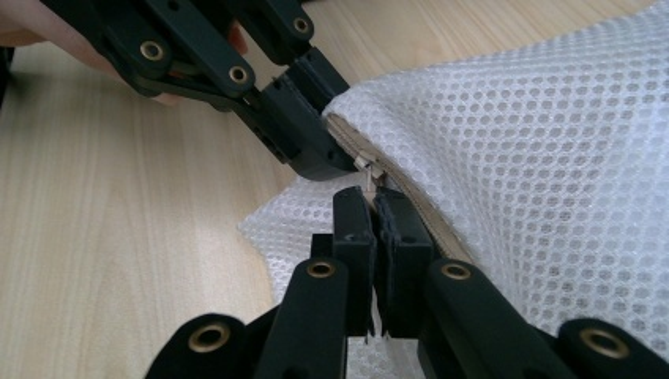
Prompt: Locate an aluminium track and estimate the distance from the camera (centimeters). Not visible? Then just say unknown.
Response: unknown

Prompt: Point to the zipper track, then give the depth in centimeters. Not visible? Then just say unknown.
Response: [441, 229], 9.0 cm

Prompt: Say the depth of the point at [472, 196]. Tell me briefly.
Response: Roughly 10.0 cm.

